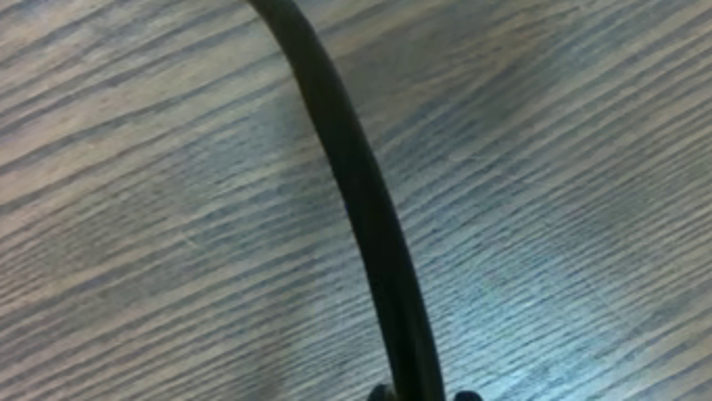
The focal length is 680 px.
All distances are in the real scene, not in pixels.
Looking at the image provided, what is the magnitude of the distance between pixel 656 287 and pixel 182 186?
0.141m

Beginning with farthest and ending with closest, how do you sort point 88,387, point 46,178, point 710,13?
point 88,387 > point 46,178 > point 710,13

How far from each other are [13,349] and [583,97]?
178 millimetres

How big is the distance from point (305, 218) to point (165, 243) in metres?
0.040

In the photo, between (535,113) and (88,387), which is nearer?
(535,113)

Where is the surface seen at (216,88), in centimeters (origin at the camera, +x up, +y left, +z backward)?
(2.9, 3.6, -18.2)

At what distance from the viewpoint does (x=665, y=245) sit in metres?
0.191

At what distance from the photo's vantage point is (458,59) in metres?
0.176

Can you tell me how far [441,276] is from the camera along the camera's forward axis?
0.648 feet

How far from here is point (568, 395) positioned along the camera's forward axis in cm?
21.0

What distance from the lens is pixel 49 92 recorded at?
18.5cm

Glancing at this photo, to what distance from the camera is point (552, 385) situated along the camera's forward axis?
0.209 m

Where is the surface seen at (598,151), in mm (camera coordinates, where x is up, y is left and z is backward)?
(14, -68, -183)

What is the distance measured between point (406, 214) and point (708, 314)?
0.328ft

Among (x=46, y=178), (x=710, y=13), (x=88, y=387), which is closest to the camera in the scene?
(x=710, y=13)

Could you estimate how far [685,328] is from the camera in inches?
7.89

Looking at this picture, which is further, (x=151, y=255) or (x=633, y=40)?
(x=151, y=255)

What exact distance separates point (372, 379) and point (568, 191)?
0.271 feet

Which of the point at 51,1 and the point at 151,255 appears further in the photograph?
the point at 151,255

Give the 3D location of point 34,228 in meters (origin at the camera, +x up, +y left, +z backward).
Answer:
(-0.007, 0.087, -0.198)

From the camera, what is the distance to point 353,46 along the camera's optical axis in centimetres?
17.7

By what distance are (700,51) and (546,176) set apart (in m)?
0.054

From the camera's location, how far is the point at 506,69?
17.7cm
